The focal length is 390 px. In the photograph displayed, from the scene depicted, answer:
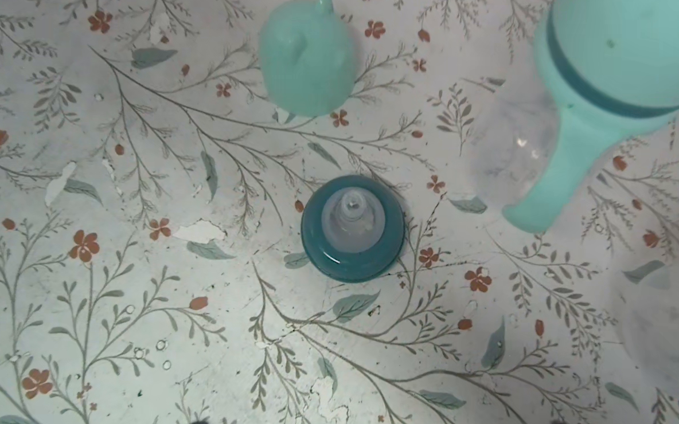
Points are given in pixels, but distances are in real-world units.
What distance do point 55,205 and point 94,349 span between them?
0.094 metres

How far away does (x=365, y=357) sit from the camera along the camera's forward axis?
238mm

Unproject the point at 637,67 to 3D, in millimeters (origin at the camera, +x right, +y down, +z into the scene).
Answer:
(102, -46, 123)

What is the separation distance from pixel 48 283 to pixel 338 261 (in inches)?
7.14

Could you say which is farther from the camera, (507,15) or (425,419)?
(507,15)

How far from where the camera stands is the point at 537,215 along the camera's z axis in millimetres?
169

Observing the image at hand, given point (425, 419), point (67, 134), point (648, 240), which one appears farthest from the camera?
point (67, 134)

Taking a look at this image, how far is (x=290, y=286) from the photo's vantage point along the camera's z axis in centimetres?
25.3

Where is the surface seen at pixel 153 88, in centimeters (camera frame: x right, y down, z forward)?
(-13.3, -8.3, 29.9)

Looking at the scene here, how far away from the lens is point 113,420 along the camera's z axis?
23.3 cm

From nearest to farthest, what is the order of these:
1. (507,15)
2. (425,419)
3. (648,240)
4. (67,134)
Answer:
1. (425,419)
2. (648,240)
3. (67,134)
4. (507,15)

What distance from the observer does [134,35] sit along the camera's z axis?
0.314 m

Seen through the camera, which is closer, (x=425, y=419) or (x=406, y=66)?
(x=425, y=419)

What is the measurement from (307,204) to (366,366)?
102 millimetres

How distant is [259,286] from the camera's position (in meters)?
0.254

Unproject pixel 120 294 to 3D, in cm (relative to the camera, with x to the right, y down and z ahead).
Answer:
(-13.5, 4.9, 25.5)

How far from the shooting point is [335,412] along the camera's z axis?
0.751 feet

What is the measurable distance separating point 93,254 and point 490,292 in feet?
0.849

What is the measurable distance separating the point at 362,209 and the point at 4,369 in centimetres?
22.8

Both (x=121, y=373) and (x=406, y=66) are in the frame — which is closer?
(x=121, y=373)

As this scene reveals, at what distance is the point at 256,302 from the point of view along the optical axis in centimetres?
25.1

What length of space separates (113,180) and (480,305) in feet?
0.849

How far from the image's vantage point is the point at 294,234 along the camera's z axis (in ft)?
0.864
